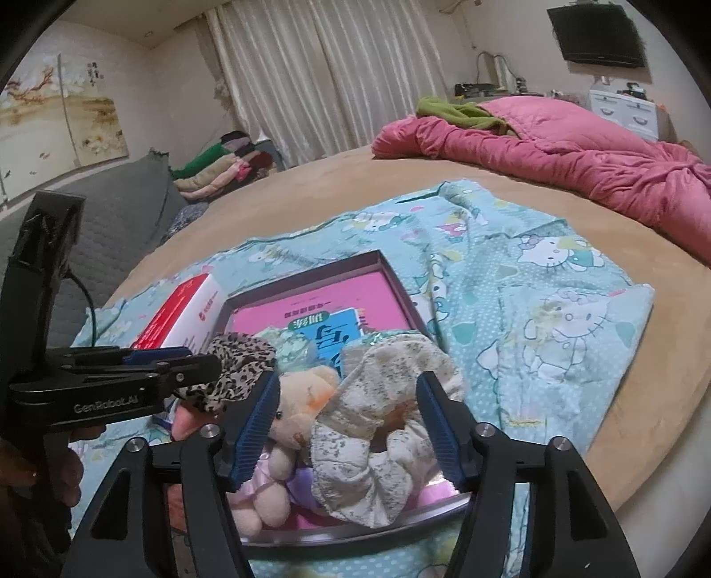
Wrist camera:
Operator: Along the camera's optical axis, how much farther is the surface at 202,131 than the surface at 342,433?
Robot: 195 centimetres
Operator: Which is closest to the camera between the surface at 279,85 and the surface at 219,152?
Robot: the surface at 219,152
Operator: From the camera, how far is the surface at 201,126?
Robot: 205 centimetres
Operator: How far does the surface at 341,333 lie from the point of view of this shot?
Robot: 29 centimetres
